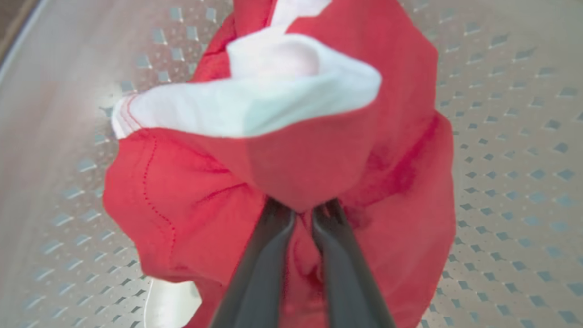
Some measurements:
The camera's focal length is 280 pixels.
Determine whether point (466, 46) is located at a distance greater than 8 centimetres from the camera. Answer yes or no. yes
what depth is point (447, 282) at 19.5 centimetres or so.
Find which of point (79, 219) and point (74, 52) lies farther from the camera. The more distant is point (79, 219).
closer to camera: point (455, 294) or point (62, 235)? Looks like point (62, 235).
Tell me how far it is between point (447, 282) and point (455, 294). About 1.1 centimetres, straight-line.
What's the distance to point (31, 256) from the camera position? That's 10.1 centimetres.
